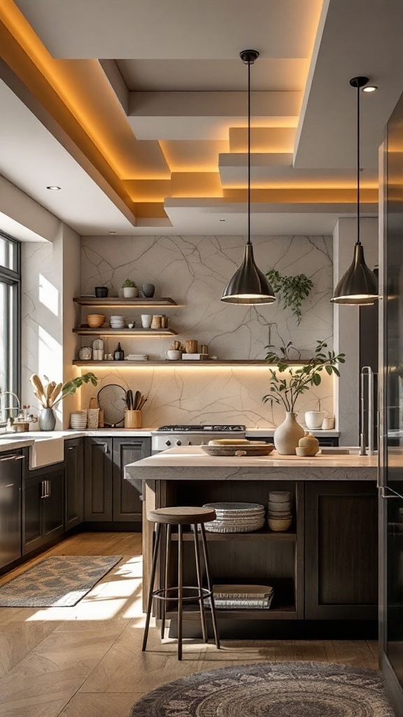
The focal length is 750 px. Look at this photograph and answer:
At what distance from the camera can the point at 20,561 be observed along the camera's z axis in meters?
5.43

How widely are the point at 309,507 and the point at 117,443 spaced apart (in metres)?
3.30

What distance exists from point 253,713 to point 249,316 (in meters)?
4.90

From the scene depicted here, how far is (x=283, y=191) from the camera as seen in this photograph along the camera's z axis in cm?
662

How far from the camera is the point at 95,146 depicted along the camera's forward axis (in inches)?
227

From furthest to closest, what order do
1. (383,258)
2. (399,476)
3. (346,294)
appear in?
(346,294)
(383,258)
(399,476)

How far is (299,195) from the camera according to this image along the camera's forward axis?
6.62 meters

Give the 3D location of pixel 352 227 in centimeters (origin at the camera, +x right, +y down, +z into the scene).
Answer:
(135, -117, 667)

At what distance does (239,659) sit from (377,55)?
2.91m

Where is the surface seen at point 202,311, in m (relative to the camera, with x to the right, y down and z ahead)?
(0.01, -0.47, 7.48)

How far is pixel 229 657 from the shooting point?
3.52m

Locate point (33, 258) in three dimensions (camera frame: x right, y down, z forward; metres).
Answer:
(-1.57, -0.93, 6.98)

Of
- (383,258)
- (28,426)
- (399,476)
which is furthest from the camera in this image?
(28,426)

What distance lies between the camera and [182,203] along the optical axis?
21.1 ft

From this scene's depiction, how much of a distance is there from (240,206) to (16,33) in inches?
110

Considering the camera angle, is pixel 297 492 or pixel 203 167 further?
pixel 203 167

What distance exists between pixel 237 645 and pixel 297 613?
338 millimetres

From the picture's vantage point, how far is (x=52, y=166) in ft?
17.1

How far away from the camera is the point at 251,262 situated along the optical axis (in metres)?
4.03

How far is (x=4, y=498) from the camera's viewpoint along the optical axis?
5.05 metres

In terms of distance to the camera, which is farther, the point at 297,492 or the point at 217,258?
the point at 217,258

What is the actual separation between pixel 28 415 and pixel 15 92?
3563 mm

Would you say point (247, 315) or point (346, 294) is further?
point (247, 315)
